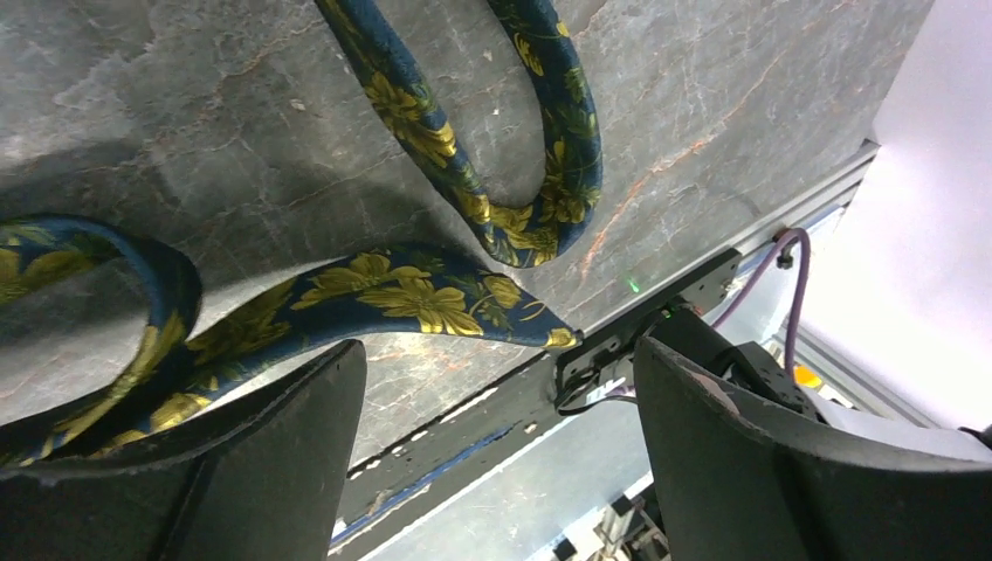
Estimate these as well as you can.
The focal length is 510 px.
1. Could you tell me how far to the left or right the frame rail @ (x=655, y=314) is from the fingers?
right 12.5 cm
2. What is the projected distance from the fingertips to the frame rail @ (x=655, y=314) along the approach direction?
15.7 cm
